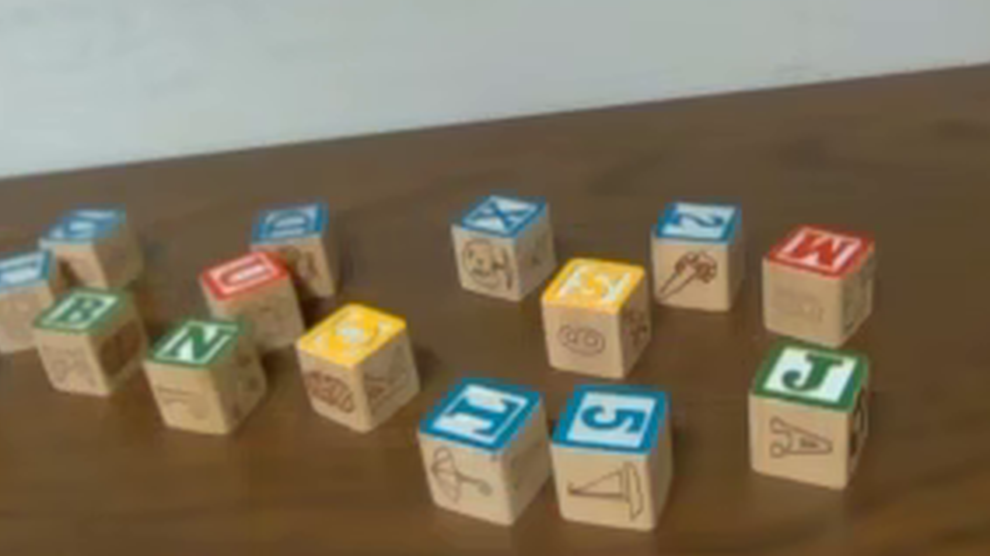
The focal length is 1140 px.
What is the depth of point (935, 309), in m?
0.412
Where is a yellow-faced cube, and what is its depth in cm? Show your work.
Location: (358, 361)
Opposite edges: (339, 308), (377, 421)
Size in the image = √((377 − 339)² + (421 − 308)²) = 119 px
Real size ≈ 4.2 cm
Depth = focal length × real size ÷ size in the image = 1140 × 4.2 ÷ 119 = 40.2 cm
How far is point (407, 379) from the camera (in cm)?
40.5
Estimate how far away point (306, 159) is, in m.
0.609
